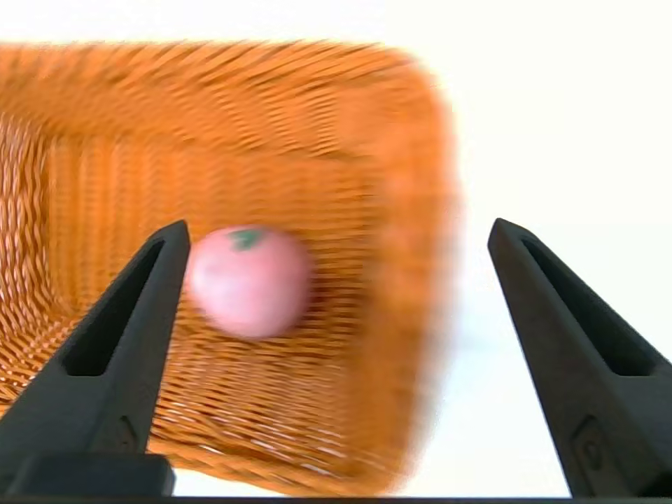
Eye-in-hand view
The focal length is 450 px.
distance camera pixel x=505, y=201
Answer in mm. A rough figure will do. Don't use digits.
two hundred sixty-two millimetres

Find the peach and give the pixel.
x=248, y=281

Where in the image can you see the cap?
can't see any cap

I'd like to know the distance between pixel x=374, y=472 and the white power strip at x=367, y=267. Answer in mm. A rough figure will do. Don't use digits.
not in this picture

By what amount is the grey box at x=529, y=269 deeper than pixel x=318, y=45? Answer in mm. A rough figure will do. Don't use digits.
not visible

